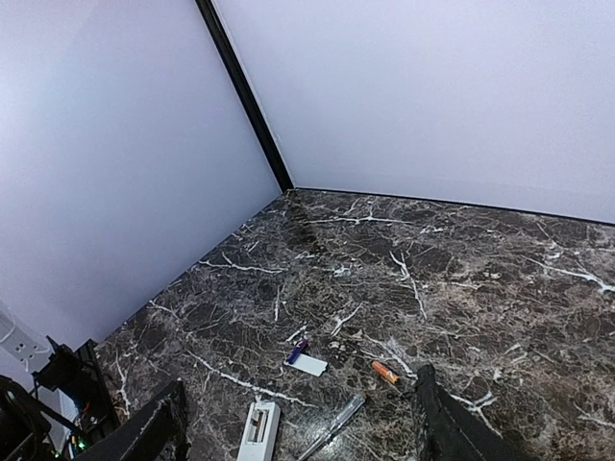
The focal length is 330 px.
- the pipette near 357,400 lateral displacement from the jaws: right by 0.069 m
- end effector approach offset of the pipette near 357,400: 0.166 m
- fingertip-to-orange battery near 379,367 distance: 0.319 m
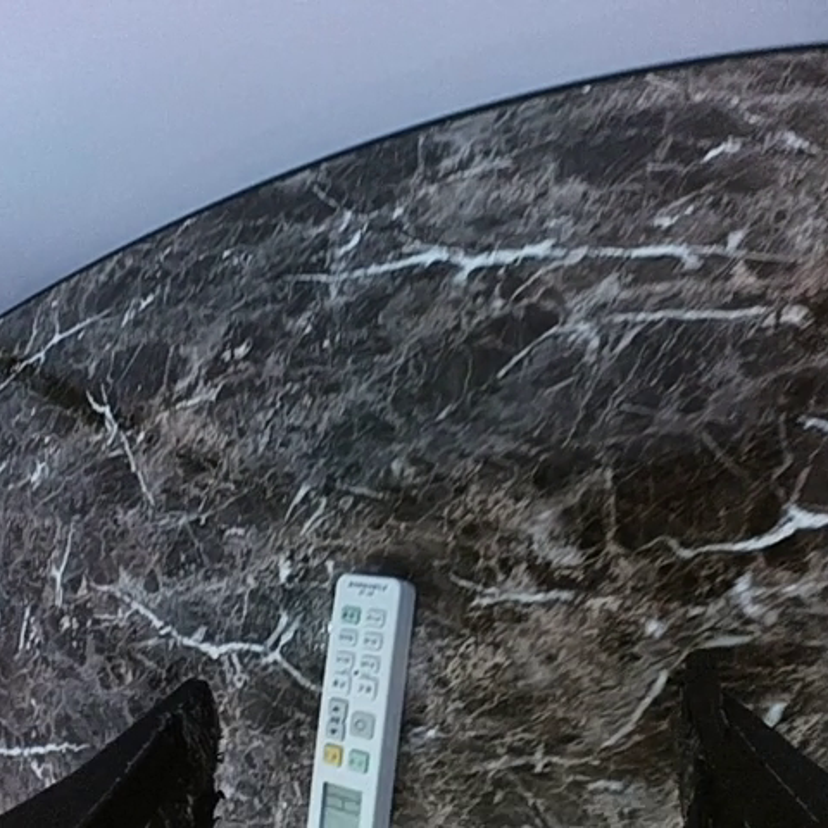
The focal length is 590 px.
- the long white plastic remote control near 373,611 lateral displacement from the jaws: left by 0.033 m
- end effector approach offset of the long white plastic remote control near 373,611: 0.137 m
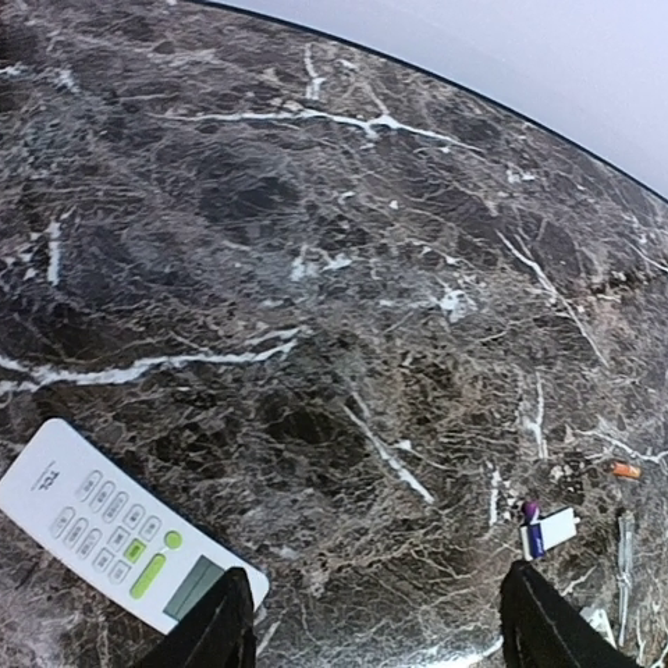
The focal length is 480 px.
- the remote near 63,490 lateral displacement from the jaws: left by 0.145 m
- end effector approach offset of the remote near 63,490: 0.075 m
